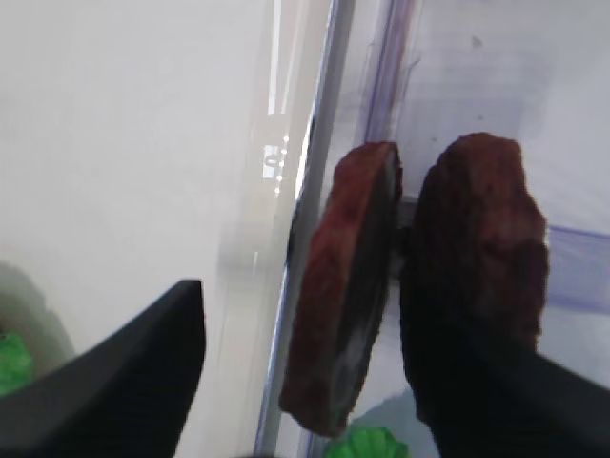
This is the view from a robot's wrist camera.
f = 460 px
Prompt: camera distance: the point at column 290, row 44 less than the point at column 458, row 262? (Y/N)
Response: N.

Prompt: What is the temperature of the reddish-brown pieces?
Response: Can't tell from the photo.

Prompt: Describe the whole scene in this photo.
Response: Two dark reddish-brown pieces stand beside each other on a pale surface, next to a shiny, clear-looking edge. Blurry dark gripper fingers reach in from the bottom, and bits of bright green show near the lower edge and at the left.

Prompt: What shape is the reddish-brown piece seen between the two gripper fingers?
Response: It is long and narrow, like a thick slab seen at an angle.

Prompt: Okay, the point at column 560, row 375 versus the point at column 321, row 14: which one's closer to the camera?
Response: The point at column 560, row 375.

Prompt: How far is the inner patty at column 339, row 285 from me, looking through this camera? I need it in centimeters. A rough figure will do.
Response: 11cm.

